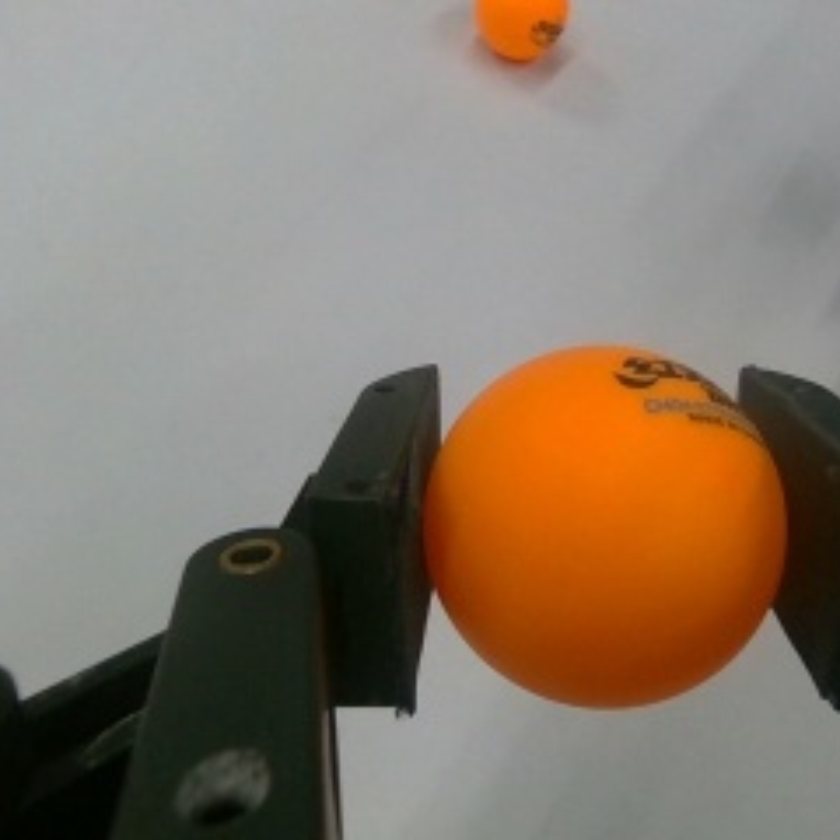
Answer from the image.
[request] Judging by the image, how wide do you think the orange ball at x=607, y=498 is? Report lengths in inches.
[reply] ~1.6 in
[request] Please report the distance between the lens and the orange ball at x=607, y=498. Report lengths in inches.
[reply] ~3.1 in
